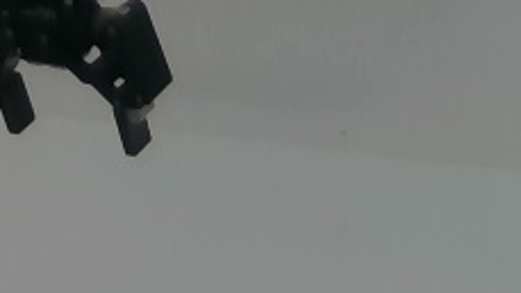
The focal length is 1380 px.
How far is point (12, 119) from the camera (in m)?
0.905
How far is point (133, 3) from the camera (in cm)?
82.1
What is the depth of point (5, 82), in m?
0.894
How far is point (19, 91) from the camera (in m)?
0.907
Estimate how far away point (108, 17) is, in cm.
81.7
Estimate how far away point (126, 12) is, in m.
0.815
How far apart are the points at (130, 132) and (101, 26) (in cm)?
7.6
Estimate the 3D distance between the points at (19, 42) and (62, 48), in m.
0.039
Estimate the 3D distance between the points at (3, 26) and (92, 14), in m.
0.060
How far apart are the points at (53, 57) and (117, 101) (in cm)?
4.8
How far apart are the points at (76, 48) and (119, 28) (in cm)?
4.4
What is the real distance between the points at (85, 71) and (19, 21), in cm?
5.2
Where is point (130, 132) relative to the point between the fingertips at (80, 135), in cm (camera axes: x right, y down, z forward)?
4.0, 0.1, -3.4
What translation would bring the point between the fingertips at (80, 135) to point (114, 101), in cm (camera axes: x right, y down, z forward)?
3.4, -1.7, -5.4
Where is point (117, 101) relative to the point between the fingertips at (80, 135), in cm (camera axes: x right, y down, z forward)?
3.5, -1.7, -5.5
